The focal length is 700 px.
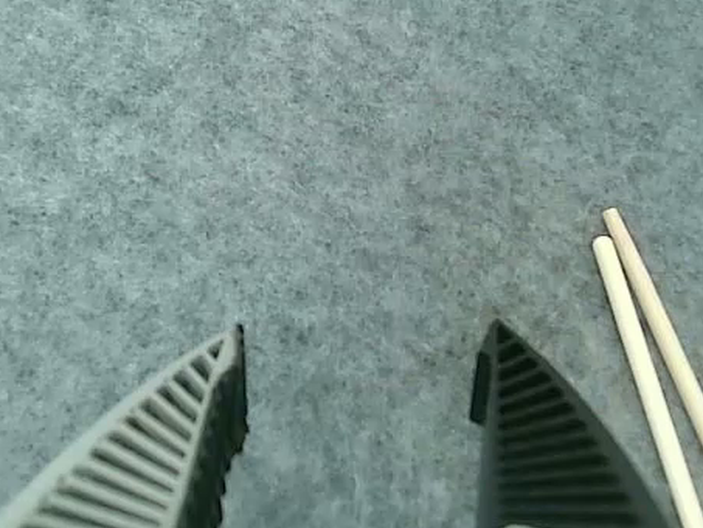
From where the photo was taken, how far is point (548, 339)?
7.26 inches

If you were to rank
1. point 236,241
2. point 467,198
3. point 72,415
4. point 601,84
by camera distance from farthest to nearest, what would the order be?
point 601,84 > point 467,198 > point 236,241 > point 72,415

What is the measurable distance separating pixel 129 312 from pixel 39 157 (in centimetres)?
4.3

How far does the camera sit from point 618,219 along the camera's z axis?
0.200 meters

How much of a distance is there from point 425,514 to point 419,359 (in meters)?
0.036

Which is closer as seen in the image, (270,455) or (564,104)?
(270,455)

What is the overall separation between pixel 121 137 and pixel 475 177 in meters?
0.094

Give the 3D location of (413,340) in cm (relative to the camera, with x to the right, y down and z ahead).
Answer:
(1.5, 1.9, 17.4)

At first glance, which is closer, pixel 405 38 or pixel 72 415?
pixel 72 415

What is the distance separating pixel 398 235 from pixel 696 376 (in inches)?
3.55

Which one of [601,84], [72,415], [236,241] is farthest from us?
[601,84]

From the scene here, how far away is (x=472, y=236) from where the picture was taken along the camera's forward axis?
18.8 cm

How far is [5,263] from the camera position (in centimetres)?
15.3

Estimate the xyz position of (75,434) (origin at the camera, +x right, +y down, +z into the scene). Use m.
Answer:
(-0.058, 0.036, 0.146)

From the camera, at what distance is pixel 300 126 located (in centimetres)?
18.3

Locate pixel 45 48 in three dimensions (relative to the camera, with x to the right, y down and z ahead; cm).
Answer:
(-7.5, -5.3, 17.0)

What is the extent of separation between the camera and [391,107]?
0.633ft

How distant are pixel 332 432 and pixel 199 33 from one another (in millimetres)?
108

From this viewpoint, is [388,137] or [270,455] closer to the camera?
[270,455]

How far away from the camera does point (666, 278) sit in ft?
0.659

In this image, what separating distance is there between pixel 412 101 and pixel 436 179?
0.024 metres

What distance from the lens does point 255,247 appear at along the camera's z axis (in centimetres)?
17.0

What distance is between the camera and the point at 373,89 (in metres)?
0.193
